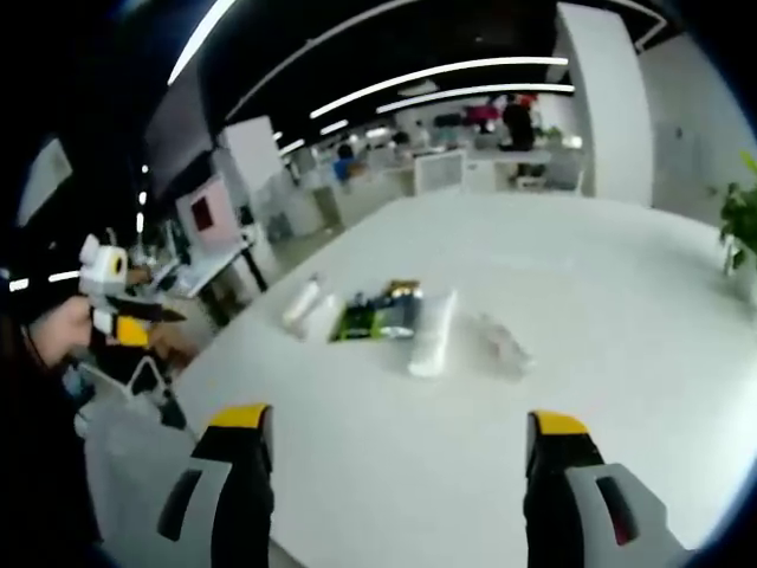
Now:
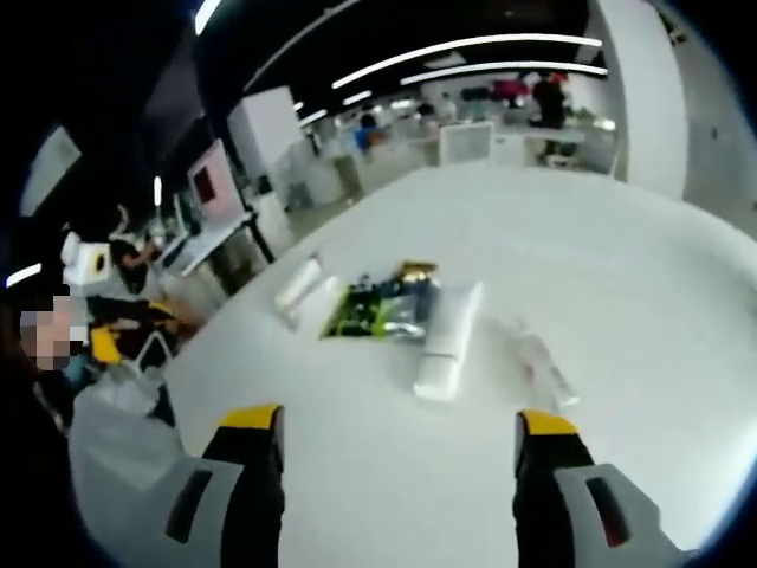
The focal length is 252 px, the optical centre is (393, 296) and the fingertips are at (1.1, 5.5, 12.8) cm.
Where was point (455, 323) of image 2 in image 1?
[437, 323]
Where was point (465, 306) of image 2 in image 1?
[444, 309]
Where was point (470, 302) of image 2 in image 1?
[448, 306]
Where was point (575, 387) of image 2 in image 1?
[532, 355]
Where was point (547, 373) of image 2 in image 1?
[510, 349]
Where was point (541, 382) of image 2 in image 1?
[505, 356]
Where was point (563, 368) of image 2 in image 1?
[523, 343]
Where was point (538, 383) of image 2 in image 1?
[503, 357]
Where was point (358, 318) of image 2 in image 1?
[357, 326]
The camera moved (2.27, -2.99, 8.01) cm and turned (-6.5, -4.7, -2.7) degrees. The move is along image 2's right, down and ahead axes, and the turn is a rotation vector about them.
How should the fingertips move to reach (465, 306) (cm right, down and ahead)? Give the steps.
Same point in image 1: (444, 309)
Lens distortion: small
With the camera's turn undone = (444, 309) rotated by (6.5, 4.7, 2.7) degrees = (466, 283)
Disparity in y = 283 - 306 = -23 px
Pixels from centre = 283 - 296 = -13 px
Depth = (focal length * move down - pixels from centre * move ahead) / disparity = (252 * (-2.99) - (-13) * 8.01) / (-23) = (-753.48 - (-104.13)) / (-23) = -649.35 / (-23) = 28.2 cm
Right of the camera ≈ 8.4 cm
Down from the camera ≈ 1.1 cm
From the fingertips = (right, down, depth) - fingertips = (8.4, 1.1, 28.2) - (1.1, 5.5, 12.8) = (7.3, -4.4, 15.4) cm
Is that point where the fingertips would close? no
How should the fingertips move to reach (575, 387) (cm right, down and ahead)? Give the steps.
Same point in image 1: (532, 355)
Lens distortion: too large to triangulate
Depth ≈ 18.6 cm
Right of the camera ≈ 17.7 cm
Down from the camera ≈ 8.9 cm
From the fingertips = (right, down, depth) - fingertips = (17.7, 8.9, 18.6) - (1.1, 5.5, 12.8) = (16.6, 3.4, 5.8) cm
Is that point where the fingertips would close? no
